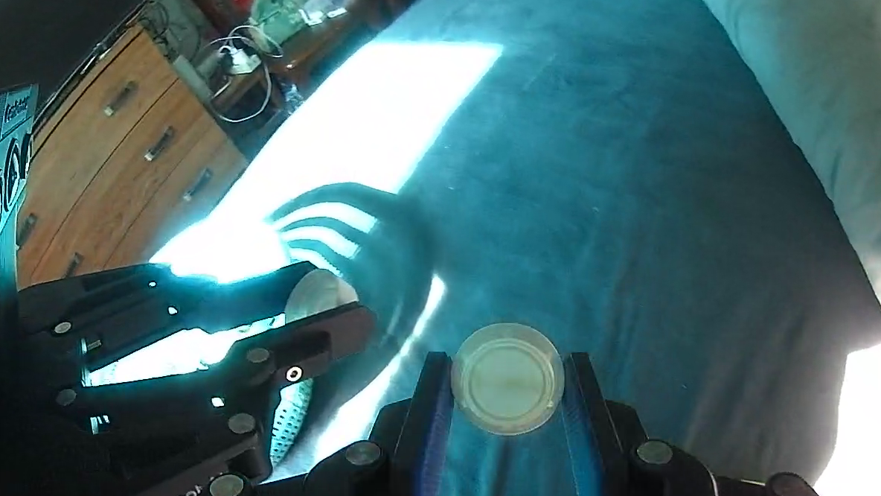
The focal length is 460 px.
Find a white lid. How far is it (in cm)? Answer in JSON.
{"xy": [507, 374], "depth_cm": 11.4}
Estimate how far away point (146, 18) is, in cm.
90.2
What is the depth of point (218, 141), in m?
1.08
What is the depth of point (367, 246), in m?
0.52
